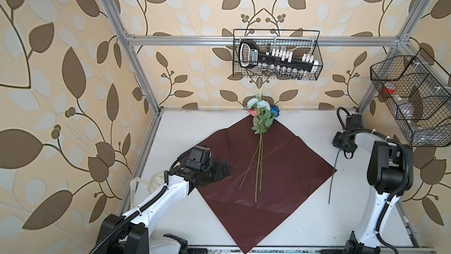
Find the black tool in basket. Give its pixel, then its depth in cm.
(249, 56), 88.1 cm
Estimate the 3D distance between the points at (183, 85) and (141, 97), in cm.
22.7
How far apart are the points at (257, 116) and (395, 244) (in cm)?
76.8
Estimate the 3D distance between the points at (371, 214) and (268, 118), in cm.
63.8
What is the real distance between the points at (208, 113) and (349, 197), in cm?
82.3
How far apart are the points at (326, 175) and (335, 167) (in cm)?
6.7
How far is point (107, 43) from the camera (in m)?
0.858
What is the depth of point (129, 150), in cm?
101.4
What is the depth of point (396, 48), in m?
0.939
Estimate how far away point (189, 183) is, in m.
0.593
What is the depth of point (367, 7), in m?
0.840
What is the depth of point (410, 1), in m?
0.829
